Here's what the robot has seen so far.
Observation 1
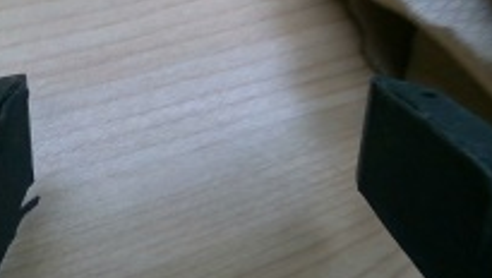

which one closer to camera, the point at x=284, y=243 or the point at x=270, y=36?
point at x=284, y=243
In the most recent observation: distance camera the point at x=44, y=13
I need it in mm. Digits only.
123
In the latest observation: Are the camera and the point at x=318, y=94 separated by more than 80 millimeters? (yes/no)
yes
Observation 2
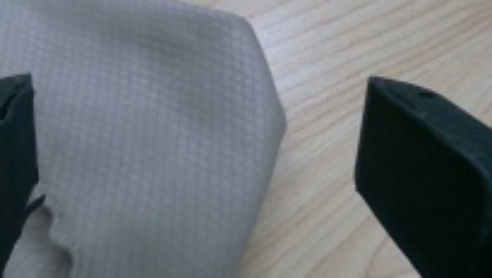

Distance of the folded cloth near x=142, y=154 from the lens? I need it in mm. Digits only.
141
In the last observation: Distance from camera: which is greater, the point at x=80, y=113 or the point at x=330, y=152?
point at x=330, y=152
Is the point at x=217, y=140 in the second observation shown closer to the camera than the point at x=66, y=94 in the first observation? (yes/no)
no
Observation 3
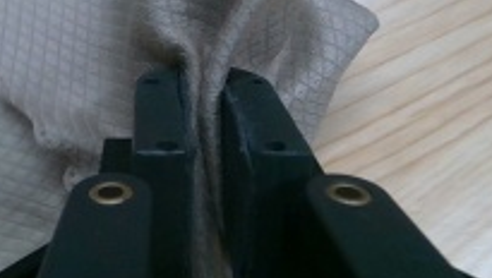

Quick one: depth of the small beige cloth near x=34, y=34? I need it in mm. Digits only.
113
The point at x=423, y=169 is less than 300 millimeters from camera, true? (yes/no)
yes
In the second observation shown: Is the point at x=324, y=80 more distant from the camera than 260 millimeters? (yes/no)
no
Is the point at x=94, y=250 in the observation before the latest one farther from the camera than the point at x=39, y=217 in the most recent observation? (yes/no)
yes
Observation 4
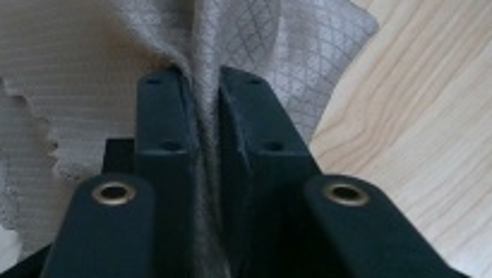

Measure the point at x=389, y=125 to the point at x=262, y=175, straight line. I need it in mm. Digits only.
139
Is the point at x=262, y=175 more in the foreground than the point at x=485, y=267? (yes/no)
yes
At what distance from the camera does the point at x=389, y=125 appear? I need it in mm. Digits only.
209
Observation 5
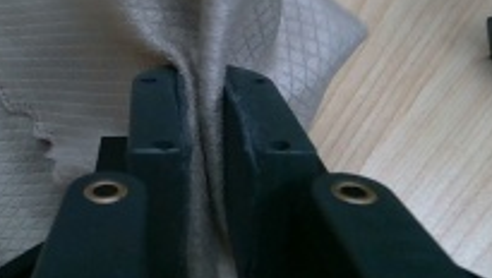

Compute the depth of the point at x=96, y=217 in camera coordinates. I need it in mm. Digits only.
64
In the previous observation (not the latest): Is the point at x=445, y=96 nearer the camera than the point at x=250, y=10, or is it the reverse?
point at x=250, y=10
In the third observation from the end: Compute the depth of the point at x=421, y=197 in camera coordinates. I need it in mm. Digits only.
134
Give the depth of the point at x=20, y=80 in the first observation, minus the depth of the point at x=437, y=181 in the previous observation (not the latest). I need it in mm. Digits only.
-122
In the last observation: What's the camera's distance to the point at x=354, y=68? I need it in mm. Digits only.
194
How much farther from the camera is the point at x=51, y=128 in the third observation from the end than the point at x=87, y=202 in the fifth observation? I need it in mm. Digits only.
33
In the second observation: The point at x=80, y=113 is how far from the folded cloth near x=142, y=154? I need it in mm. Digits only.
26
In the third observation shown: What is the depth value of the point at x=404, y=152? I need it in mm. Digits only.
137
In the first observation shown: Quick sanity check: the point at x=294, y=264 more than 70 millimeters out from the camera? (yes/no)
yes
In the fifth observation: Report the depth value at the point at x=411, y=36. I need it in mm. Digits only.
209
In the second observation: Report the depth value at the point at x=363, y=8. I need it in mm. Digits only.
229
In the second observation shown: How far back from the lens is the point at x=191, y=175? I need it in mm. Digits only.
140
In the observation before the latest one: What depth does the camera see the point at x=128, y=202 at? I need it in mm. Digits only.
68
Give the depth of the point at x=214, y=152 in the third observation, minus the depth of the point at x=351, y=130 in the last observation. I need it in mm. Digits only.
-85
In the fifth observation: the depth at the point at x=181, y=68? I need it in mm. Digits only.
105
